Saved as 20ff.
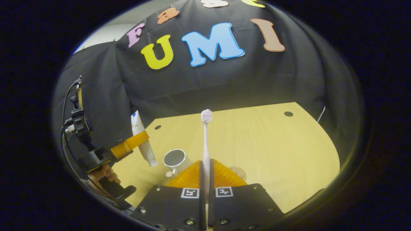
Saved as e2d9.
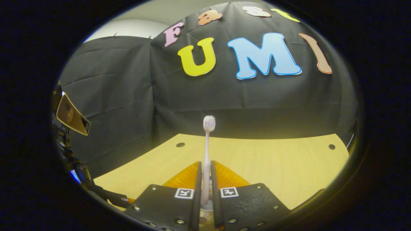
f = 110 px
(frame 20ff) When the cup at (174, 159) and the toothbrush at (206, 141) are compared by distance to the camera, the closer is the toothbrush.
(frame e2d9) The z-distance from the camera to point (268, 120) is 18.7 inches.
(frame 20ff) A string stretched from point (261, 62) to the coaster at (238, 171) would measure 24.4 inches.
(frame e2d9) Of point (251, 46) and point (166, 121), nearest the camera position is point (251, 46).
